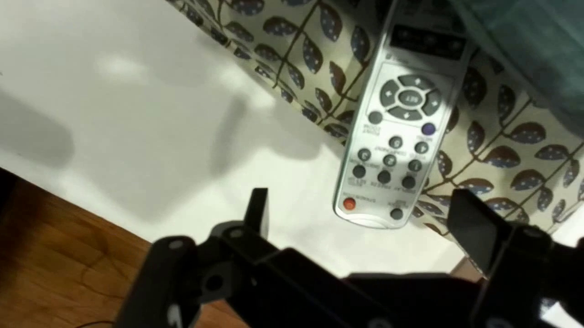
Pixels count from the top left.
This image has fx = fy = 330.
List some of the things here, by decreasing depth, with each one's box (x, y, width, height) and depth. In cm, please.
- leaf patterned cloth: [169, 0, 415, 238]; 18.9 cm
- silver remote control: [334, 0, 140, 229]; 16.7 cm

